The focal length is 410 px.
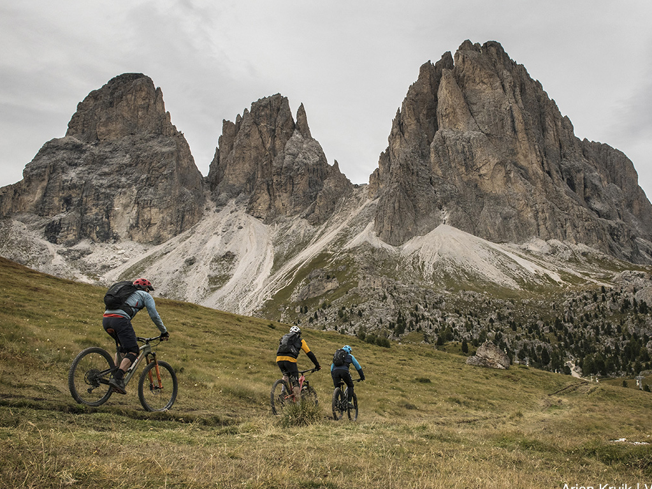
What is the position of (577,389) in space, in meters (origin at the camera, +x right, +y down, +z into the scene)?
(30.96, 17.92, 48.79)

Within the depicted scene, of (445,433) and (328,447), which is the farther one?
(445,433)

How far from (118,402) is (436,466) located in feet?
30.2

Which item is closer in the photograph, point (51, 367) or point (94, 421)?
point (94, 421)

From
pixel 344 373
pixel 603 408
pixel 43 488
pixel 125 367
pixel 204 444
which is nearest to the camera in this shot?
pixel 43 488

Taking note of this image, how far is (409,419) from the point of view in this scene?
65.2 ft

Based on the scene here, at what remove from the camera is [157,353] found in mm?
23154

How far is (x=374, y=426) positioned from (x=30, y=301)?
2694 centimetres

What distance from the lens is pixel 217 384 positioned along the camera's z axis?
1813 cm

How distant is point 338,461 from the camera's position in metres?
7.98

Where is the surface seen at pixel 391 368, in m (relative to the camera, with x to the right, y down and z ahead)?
(5.97, 11.29, 36.46)

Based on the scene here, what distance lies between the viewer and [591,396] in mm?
43478

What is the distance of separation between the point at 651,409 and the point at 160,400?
158 ft

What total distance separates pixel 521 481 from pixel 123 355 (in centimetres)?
1040

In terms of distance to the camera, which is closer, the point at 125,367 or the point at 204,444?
the point at 204,444

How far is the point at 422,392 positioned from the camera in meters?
29.6

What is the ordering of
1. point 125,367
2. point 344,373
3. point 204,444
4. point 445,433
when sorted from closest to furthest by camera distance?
point 204,444
point 125,367
point 445,433
point 344,373

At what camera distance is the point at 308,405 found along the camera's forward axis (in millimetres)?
13972

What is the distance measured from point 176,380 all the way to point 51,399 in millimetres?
3232

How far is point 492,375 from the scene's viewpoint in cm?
4593

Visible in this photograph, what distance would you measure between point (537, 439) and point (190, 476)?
40.7ft

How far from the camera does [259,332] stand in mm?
44417

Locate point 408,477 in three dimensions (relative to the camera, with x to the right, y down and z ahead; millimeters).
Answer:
(1521, 4273, 7347)
